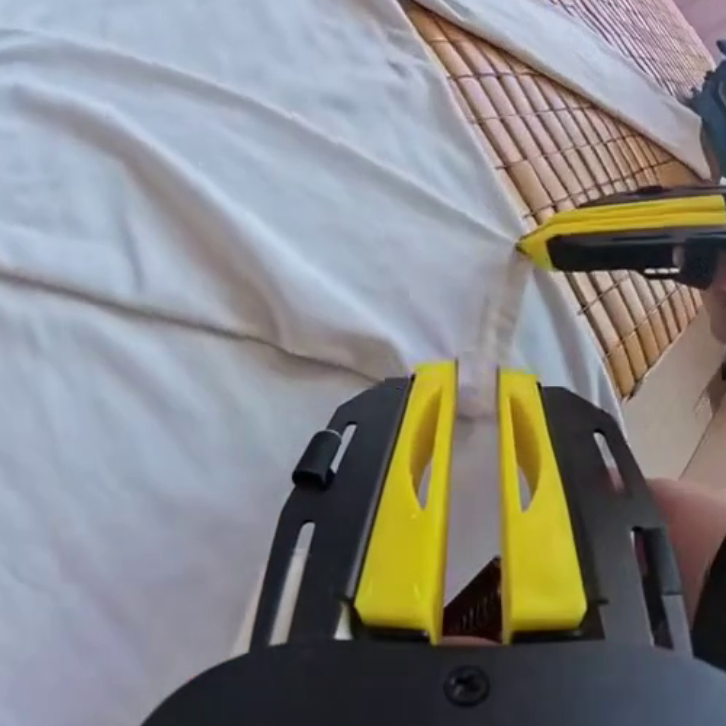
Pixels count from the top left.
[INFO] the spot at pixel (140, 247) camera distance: 19 cm.
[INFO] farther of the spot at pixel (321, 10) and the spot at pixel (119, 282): The spot at pixel (321, 10).
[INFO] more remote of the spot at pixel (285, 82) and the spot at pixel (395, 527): The spot at pixel (285, 82).
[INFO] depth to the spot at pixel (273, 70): 22 cm.
